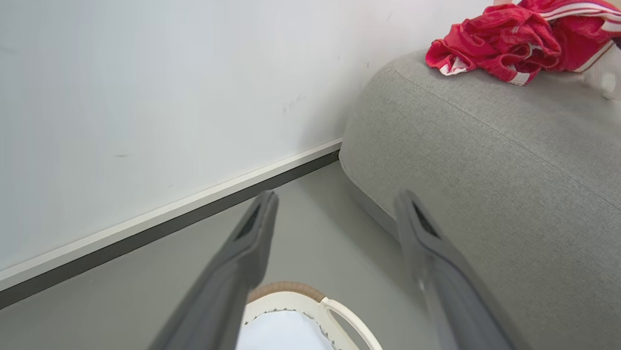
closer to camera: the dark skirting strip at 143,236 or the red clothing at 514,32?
The red clothing.

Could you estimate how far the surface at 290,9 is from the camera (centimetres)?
Approximately 44.4 cm.

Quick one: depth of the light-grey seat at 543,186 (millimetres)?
Approximately 325 mm.

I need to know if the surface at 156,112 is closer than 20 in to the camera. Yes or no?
Yes.

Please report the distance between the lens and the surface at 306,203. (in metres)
Approximately 0.666 m.

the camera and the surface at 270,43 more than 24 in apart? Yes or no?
No.

